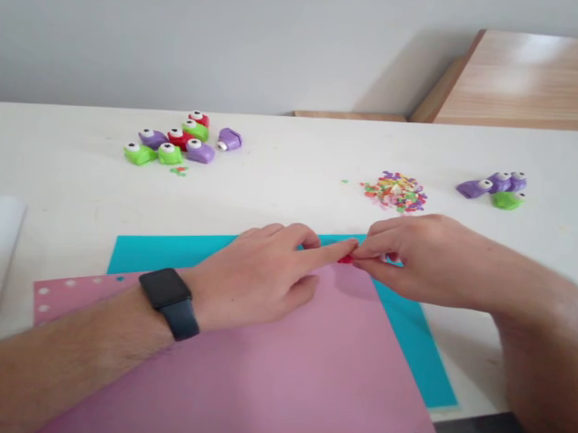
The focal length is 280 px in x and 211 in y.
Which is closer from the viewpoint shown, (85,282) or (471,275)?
(471,275)

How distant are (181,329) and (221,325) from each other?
0.030 metres

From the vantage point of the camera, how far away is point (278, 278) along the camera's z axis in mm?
207

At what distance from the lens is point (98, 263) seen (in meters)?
0.266

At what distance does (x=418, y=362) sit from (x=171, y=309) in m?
0.223

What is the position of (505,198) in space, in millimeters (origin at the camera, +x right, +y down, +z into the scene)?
(288, -30, 385)

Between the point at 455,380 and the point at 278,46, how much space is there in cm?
107.5

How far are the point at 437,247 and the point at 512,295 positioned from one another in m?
0.055

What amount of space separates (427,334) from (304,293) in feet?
0.433

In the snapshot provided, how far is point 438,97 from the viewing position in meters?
0.847

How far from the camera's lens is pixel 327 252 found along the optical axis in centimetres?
24.1

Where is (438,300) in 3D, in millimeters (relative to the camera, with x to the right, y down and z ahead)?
(101, 76, 191)

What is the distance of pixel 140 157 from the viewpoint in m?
0.346

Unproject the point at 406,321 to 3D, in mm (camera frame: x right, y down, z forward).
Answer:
(112, 134, 267)

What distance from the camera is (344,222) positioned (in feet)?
1.111

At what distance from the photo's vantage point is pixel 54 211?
11.55 inches

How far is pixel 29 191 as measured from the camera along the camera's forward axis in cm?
30.5

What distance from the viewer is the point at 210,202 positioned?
33.4 centimetres

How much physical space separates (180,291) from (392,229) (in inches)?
6.51
